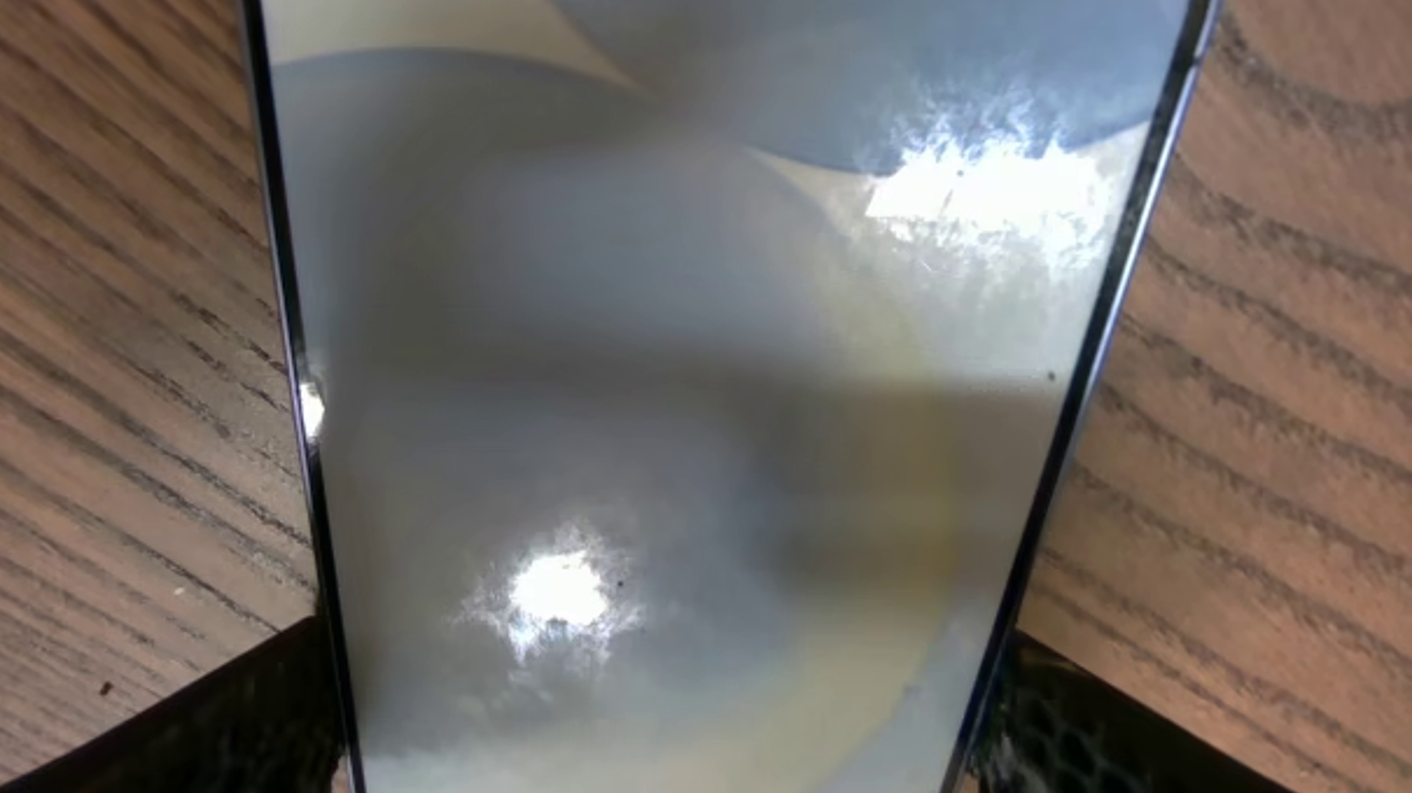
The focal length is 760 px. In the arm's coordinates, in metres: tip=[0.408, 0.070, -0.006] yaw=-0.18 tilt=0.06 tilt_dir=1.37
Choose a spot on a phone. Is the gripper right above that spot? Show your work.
Phone: at (708, 218)
Spot straight below the gripper: (660, 660)
Error right in the image: about 0.004 m
Error up in the image: about 0.056 m
Image right, in the arm's axes = (cos(yaw), sin(yaw)) = (cos(-0.18), sin(-0.18)) = (0.984, -0.179)
Image up, in the arm's axes = (-sin(yaw), cos(yaw)) = (0.179, 0.984)
Move = error right * image right + error up * image up = 0.004 * (0.984, -0.179) + 0.056 * (0.179, 0.984) = (0.014, 0.054) m
New position = tip + move = (0.408, 0.070) + (0.014, 0.054) = (0.422, 0.124) m
Distance to move = sqrt(0.014^2 + 0.054^2) = 0.056 m
Lined up (within 0.02 m)? 0.056 >= 0.02, so no
